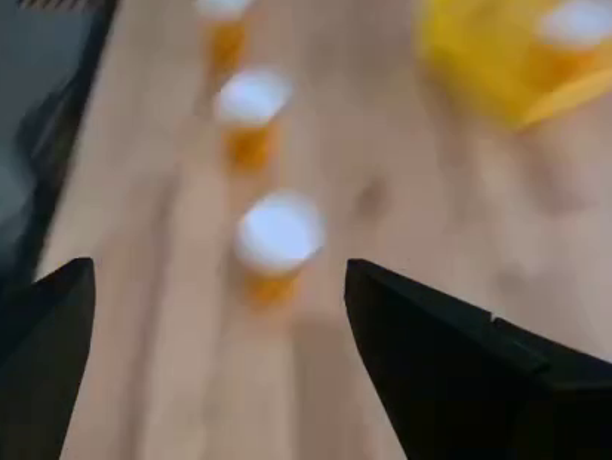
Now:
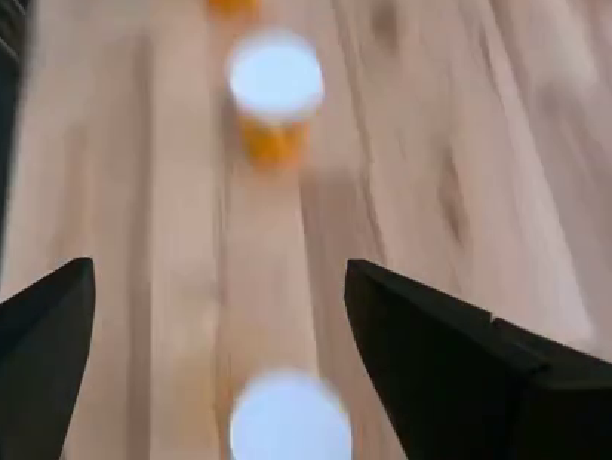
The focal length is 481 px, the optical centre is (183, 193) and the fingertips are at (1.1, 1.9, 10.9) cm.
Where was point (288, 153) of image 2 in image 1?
[281, 297]
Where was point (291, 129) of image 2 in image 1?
[286, 277]
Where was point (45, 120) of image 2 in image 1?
[72, 238]
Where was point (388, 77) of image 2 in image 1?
[367, 243]
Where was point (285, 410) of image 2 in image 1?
out of view
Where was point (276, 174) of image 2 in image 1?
[269, 314]
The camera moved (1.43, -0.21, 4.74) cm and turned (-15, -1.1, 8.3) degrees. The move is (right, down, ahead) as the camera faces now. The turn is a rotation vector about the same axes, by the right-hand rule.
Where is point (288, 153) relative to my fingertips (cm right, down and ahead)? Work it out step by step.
Match in image 1: (281, 297)
Lens distortion: small
With the camera's turn undone = (281, 297) rotated by (15, 1.1, -8.3) degrees = (294, 154)
Shift in x = 294 - 288 = 6 px, too small to triangulate
Depth ≈ 27.8 cm
Right of the camera = (x - centre x) · depth / focal length = (288 - 183) · 27.8 / 481 = 6.1 cm
Down from the camera = (y - centre y) · depth / focal length = (153 - 193) · 27.8 / 481 = -2.3 cm
From the fingertips = (right, down, depth) - fingertips = (6.1, -2.3, 27.8) - (1.1, 1.9, 10.9) = (5.0, -4.2, 16.9) cm
Between the fingers? no
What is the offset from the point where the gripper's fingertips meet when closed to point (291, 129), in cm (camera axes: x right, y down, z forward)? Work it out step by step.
Match in image 1: (286, 277)
Lens distortion: small
With the camera's turn undone = (286, 277) rotated by (15, 1.1, -8.3) degrees = (297, 134)
Shift in x = 297 - 291 = 6 px, too small to triangulate
Depth ≈ 25.3 cm
Right of the camera = (x - centre x) · depth / focal length = (291 - 183) · 25.3 / 481 = 5.7 cm
Down from the camera = (y - centre y) · depth / focal length = (129 - 193) · 25.3 / 481 = -3.4 cm
From the fingertips = (right, down, depth) - fingertips = (5.7, -3.4, 25.3) - (1.1, 1.9, 10.9) = (4.6, -5.3, 14.4) cm
Between the fingers? no
